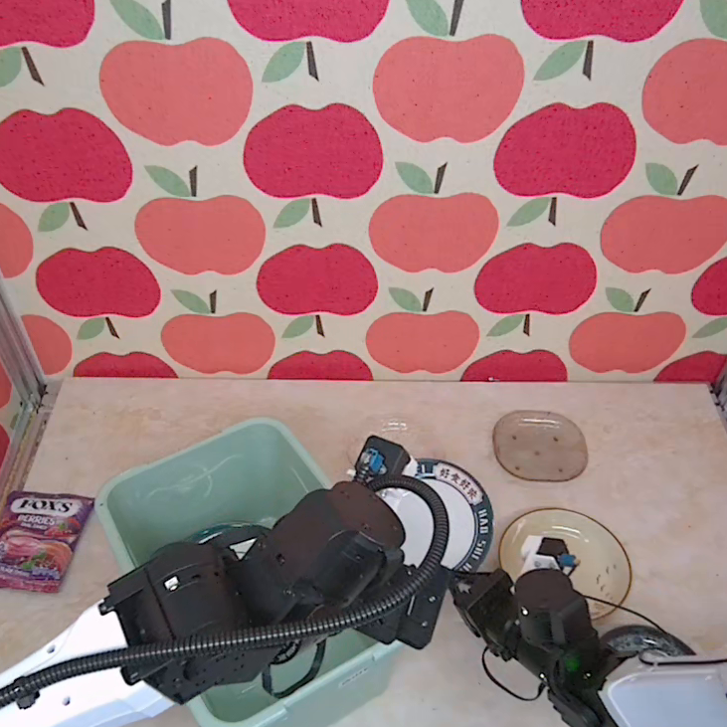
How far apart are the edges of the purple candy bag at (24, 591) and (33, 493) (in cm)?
14.4
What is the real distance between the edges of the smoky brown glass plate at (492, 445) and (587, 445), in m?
0.153
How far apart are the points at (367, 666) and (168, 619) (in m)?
0.360
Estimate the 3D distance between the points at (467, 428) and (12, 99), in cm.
78.2
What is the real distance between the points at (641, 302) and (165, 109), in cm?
76.3
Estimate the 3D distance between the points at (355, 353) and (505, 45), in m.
0.508
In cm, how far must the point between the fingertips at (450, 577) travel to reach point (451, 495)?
10.6
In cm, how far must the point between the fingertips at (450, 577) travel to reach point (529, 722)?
19.5
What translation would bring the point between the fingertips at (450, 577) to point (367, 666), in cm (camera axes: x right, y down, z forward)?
-11.1, 5.8, -18.9
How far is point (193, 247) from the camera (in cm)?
107.7
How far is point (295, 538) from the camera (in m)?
0.436
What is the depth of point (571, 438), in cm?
115.3
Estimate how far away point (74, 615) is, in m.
0.967
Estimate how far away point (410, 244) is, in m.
1.081
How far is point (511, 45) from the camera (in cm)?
87.8
